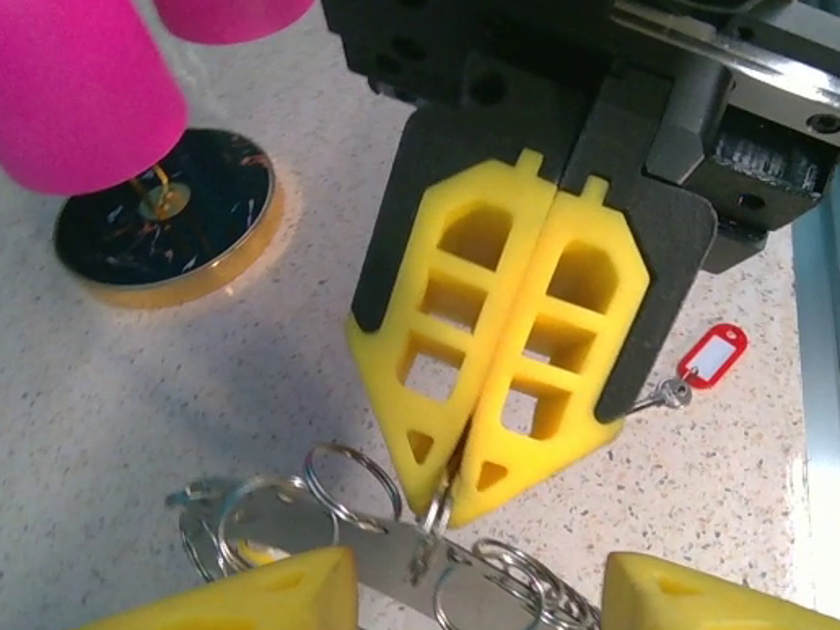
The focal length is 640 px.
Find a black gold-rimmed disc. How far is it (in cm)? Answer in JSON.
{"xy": [139, 261], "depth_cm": 40.6}
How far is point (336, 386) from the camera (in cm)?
36.6
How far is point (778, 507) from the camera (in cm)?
30.6
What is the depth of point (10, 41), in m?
0.215
